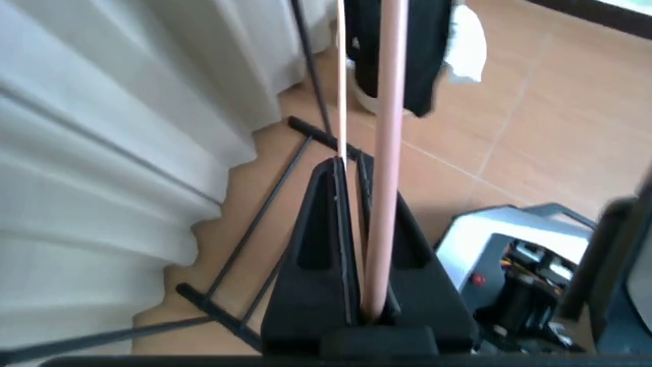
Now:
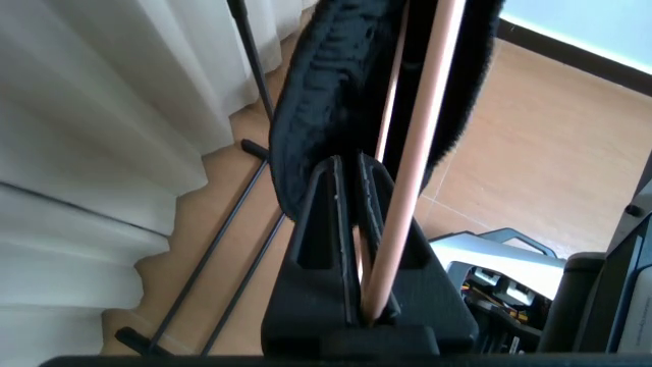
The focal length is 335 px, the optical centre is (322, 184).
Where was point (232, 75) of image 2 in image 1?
[281, 56]
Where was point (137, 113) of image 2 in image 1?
[197, 85]
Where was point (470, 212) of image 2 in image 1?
[515, 191]
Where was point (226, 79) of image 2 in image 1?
[275, 60]
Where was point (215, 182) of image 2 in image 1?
[263, 157]
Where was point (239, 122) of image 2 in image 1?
[287, 100]
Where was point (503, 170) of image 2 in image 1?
[555, 149]
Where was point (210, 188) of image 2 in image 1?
[259, 162]
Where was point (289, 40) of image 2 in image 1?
[336, 24]
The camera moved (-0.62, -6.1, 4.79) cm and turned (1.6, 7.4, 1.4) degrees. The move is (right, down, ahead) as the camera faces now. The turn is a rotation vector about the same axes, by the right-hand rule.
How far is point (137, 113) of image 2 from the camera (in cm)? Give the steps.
Match in image 1: (197, 85)
Lens distortion: small
Corrected for the turn = (197, 85) rotated by (-1.6, -7.4, -1.4) degrees = (144, 93)
Shift in y = 93 − 113 = -20 px
Pixels from centre = 93 − 184 = -91 px
Depth = (focal length × move down − pixels from centre × move ahead) / shift = (335 × (-6.1) − (-91) × 4.79) / (-20) = (-2043.5 − (-435.89)) / (-20) = -1607.61 / (-20) = 80.4 cm
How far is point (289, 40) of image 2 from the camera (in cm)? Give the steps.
Match in image 1: (336, 24)
Lens distortion: small
Corrected for the turn = (336, 24) rotated by (-1.6, -7.4, -1.4) degrees = (289, 35)
Shift in y = 35 − 40 = -5 px, too small to triangulate
Depth ≈ 144.1 cm
